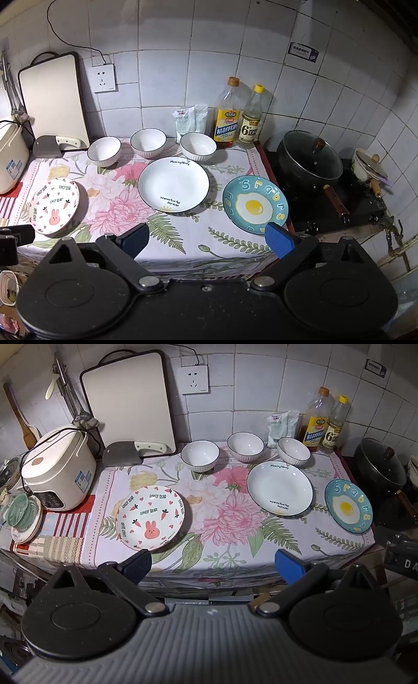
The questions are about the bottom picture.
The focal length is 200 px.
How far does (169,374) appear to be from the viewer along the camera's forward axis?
0.466m

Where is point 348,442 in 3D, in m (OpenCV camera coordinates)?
(0.605, -0.277, 0.667)

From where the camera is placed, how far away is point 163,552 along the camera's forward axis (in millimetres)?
476

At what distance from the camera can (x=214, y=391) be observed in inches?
20.73

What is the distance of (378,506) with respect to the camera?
0.572m

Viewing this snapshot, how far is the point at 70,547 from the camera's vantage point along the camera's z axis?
484 millimetres

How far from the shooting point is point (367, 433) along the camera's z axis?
607 mm

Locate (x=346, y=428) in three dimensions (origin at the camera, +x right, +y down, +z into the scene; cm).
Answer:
(55.6, -31.5, 60.9)

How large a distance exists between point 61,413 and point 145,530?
548 mm

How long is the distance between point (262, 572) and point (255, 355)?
2.032 ft

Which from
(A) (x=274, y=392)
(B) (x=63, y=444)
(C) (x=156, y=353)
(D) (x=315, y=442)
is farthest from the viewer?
(D) (x=315, y=442)

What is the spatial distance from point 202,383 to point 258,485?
35.0 cm

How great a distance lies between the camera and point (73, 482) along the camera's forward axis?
1.606 ft

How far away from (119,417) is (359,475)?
87.3 centimetres

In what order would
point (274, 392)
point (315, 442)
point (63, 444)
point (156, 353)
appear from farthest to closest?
point (315, 442) → point (274, 392) → point (63, 444) → point (156, 353)

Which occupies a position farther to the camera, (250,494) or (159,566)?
(250,494)

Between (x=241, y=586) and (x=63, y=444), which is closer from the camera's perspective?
(x=63, y=444)

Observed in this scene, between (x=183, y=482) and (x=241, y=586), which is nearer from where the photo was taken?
(x=183, y=482)

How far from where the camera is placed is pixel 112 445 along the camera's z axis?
59.7 cm

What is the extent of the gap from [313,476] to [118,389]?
0.687 metres

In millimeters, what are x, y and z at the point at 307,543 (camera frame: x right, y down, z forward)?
(259, 103, 469)

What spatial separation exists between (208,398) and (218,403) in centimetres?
3.7

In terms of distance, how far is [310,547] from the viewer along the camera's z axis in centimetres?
46.3
